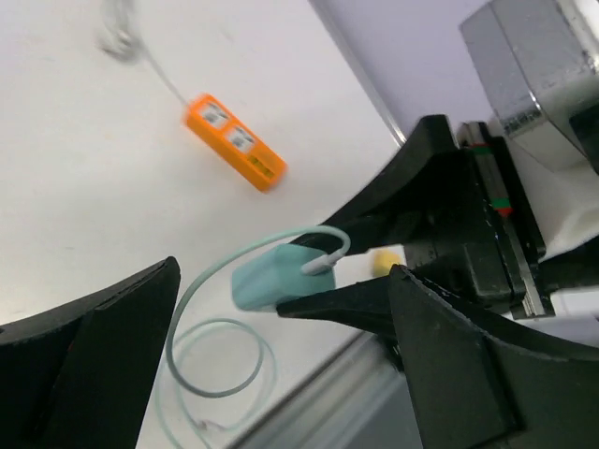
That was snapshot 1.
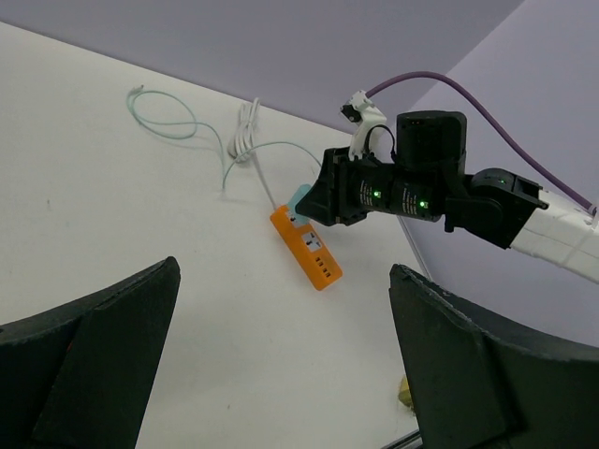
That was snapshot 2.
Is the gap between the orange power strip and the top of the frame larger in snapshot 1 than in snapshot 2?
no
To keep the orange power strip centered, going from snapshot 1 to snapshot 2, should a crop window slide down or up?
down
